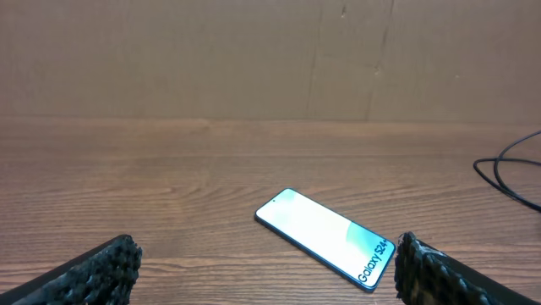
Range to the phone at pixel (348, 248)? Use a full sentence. In camera coordinates, the phone has a depth of 30.6 centimeters.
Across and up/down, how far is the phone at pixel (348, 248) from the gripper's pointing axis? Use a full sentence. The in-plane displacement from the gripper axis to the phone at pixel (348, 248) amounts to 8.7 centimeters right and 15.8 centimeters down.
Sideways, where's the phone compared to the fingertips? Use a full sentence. Measured left/right from the fingertips, the phone sits 8.7 centimeters right.
